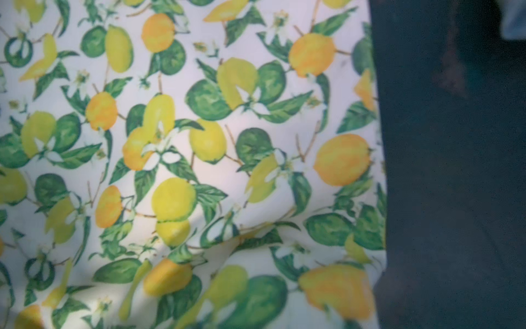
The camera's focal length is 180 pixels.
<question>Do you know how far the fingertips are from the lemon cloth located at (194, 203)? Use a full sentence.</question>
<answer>From the fingertips, the distance to the lemon cloth located at (194, 203) comes to 5.2 centimetres.</answer>
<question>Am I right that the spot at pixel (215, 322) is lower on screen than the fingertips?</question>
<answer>Yes.</answer>
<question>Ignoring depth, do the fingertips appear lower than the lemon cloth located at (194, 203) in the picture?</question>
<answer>Yes.</answer>
